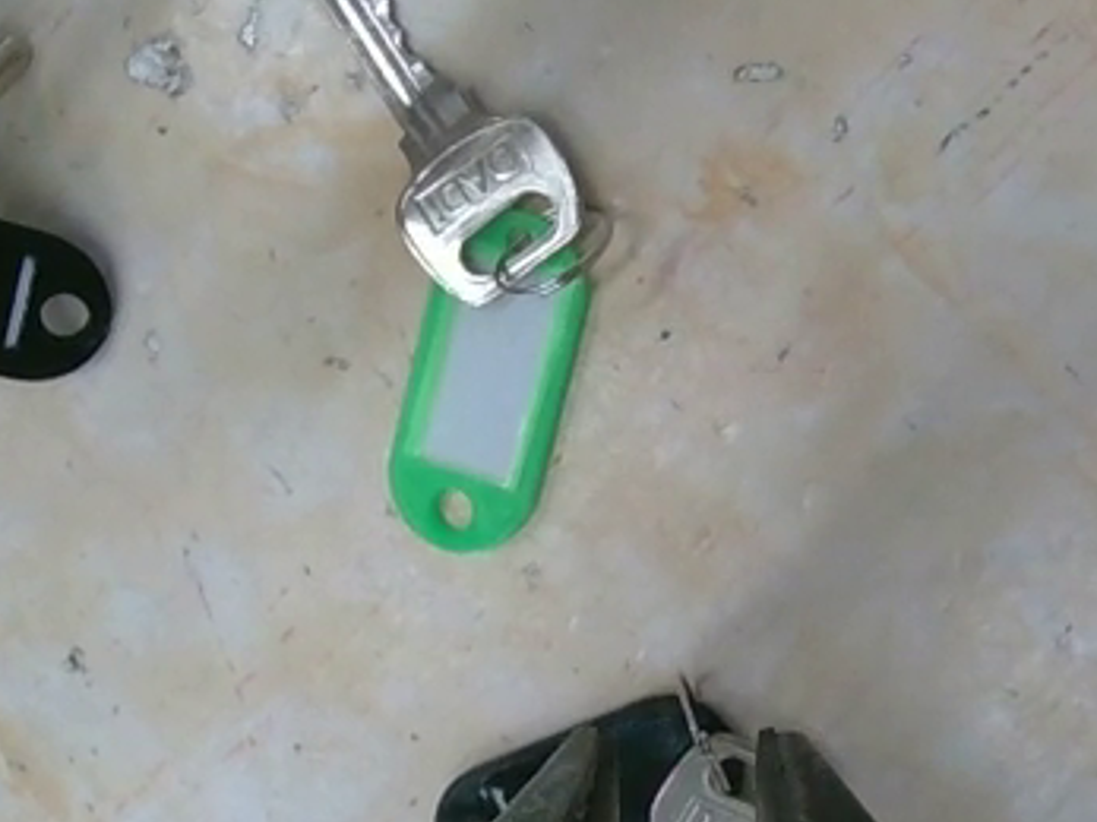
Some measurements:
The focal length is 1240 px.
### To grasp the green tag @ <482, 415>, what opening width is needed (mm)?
22 millimeters

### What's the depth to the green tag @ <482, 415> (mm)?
176 millimeters

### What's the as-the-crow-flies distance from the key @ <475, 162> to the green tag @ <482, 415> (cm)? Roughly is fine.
3 centimeters

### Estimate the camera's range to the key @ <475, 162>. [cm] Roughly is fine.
17 centimeters

